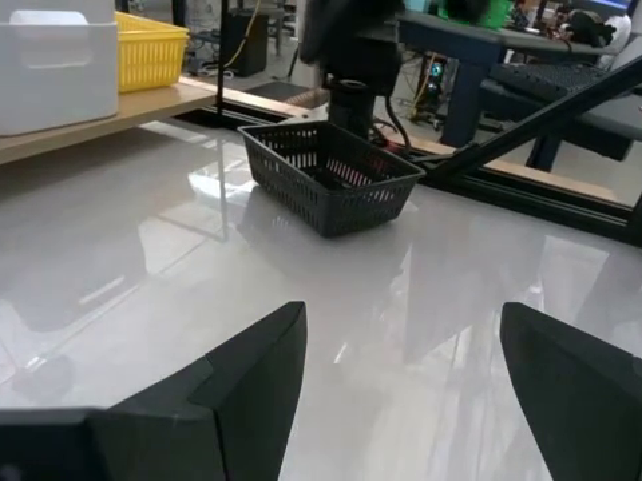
Which one is closer up, the spot at (181, 182) or the spot at (327, 302)?
Answer: spot at (327, 302)
Tell me how much more distant the spot at (98, 166) is than the spot at (389, 213). Report lengths in cm. Digits only.
Answer: 6.0
depth of the spot at (538, 257)
Report lengths in cm. Digits only.
Answer: 41.2
Depth reading at the spot at (541, 261) in cm? Digits only.
Answer: 40.6
